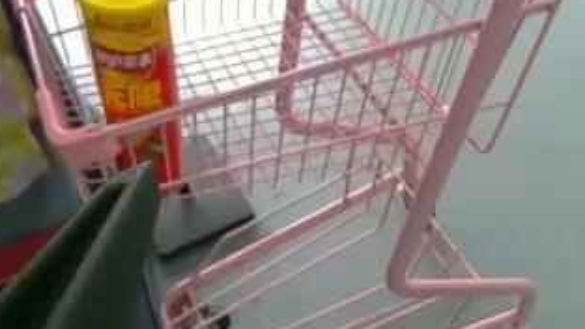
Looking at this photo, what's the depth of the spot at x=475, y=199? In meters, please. 1.39 meters
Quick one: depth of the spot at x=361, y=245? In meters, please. 1.30 meters
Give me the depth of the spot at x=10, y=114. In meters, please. 0.72 meters
